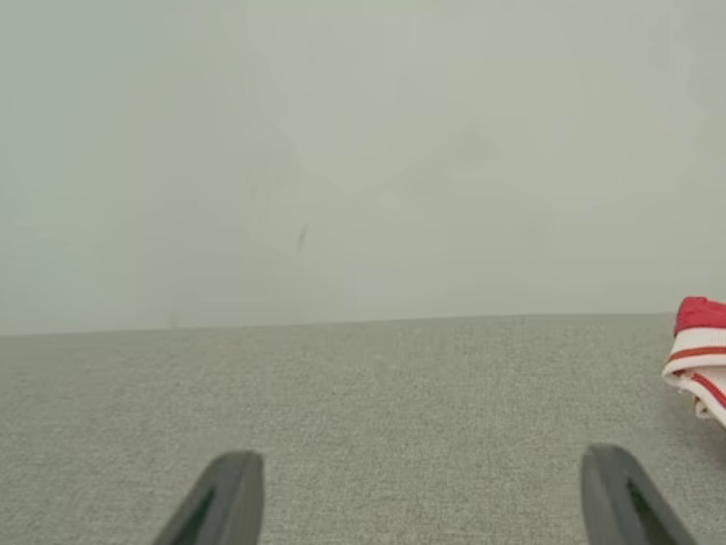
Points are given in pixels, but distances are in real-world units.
The distance from the spot at (160,0) to the spot at (348,444) is 40 centimetres.
Along the camera's viewing axis, the spot at (356,23) is 59 centimetres out.
Of the spot at (160,0) and the spot at (348,444), the camera is closer to the spot at (348,444).
The real-world distance between the spot at (721,222) and the spot at (356,23) is approximately 30 centimetres.
The depth of the spot at (144,7) is 61 centimetres.
The camera is separated from the spot at (721,222) by 60 centimetres.
Seen from the camera, the spot at (212,181) lies at a depth of 65 centimetres.
